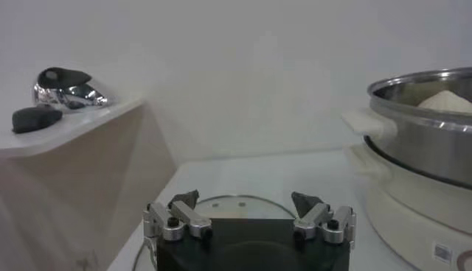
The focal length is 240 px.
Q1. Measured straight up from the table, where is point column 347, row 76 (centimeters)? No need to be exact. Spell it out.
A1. Twenty centimetres.

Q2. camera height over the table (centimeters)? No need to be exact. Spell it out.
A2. Thirty centimetres.

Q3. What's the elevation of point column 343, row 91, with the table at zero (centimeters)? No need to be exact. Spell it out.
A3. Sixteen centimetres.

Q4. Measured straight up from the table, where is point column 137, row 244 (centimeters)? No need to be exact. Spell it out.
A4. Zero centimetres.

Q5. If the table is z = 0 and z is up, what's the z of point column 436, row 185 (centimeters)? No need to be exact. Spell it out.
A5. Fourteen centimetres.

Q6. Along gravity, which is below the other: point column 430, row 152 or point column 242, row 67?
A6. Point column 430, row 152.

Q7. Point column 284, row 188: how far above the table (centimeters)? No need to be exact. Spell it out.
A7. Zero centimetres.

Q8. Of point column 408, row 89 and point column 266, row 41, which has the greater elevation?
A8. Point column 266, row 41.

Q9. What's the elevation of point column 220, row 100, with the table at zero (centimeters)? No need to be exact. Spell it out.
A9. Seventeen centimetres.

